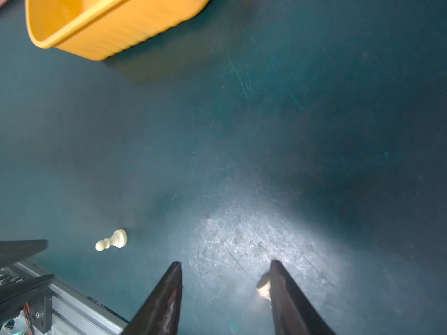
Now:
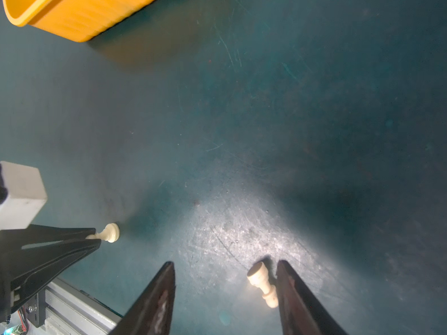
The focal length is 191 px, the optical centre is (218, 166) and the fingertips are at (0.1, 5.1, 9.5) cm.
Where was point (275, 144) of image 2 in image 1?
[283, 167]
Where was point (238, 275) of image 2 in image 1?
[247, 287]
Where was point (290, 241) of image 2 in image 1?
[297, 256]
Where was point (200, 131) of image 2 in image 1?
[212, 151]
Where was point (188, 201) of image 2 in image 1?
[199, 216]
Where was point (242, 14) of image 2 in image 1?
[253, 47]
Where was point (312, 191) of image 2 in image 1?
[317, 211]
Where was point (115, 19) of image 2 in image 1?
[132, 42]
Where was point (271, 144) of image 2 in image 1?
[279, 167]
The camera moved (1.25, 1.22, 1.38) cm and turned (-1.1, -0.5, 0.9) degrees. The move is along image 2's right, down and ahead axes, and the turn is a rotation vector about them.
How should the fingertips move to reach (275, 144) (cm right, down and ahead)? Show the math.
Same point in image 1: (283, 167)
Lens distortion: small, but non-square pixels can throw off triangulation
Depth ~ 14.6 cm
Right of the camera = (x - centre x) * depth / focal length = (275 - 218) * 14.6 / 191 = 4.4 cm
Down from the camera = (y - centre y) * depth / focal length = (144 - 166) * 14.6 / 191 = -1.7 cm
Offset = (right, down, depth) - fingertips = (4.4, -1.7, 14.6) - (0.1, 5.1, 9.5) = (4.3, -6.8, 5.1) cm
Between the fingers? no
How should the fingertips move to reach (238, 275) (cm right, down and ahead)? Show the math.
Same point in image 1: (247, 287)
Lens distortion: small
Corrected for the turn = (247, 287) rotated by (1.1, 0.5, -0.9) degrees = (250, 282)
Shift in x = 250 - 238 = 12 px
Pixels from centre = 250 - 218 = 32 px
Depth = (focal length * move right - pixels from centre * move ahead) / shift = (191 * 1.25 - 32 * 1.38) / 12 = (238.75 - 44.16) / 12 = 194.59 / 12 = 16.2 cm
Right of the camera ~ 1.7 cm
Down from the camera ~ 8.7 cm
Offset = (right, down, depth) - fingertips = (1.7, 8.7, 16.2) - (0.1, 5.1, 9.5) = (1.6, 3.6, 6.7) cm
Between the fingers? no
